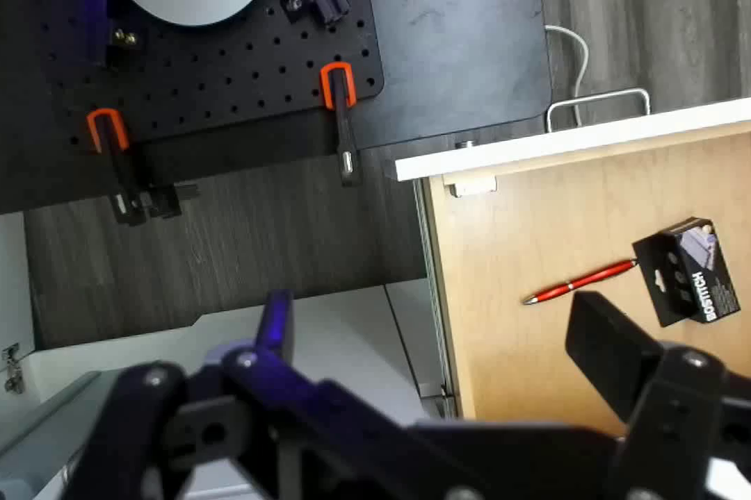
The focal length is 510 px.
- The black Bostitch box, length end to end (centimetres)?
- around 11.2 cm
- Find the depth of the black Bostitch box. I need it in centimetres.
- Maybe 54.5 cm.
